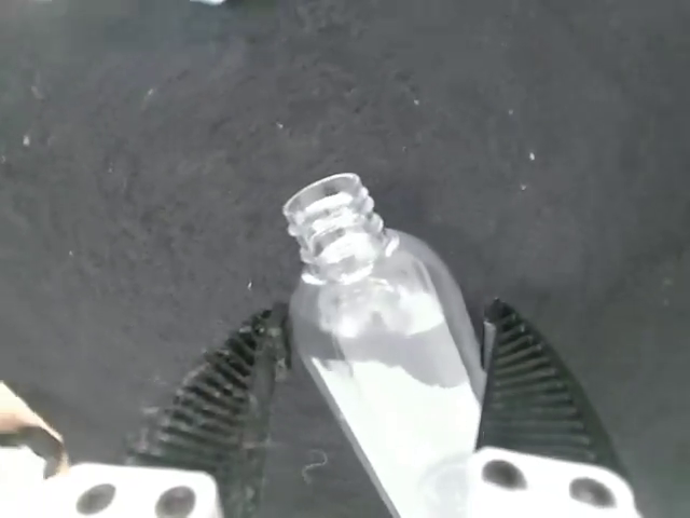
Looking through the camera, the spot at (335, 330) is about 0.12m away.
The camera sees the spot at (568, 79) at a depth of 0.11m.
In camera coordinates, the spot at (484, 295) has a depth of 0.13m.
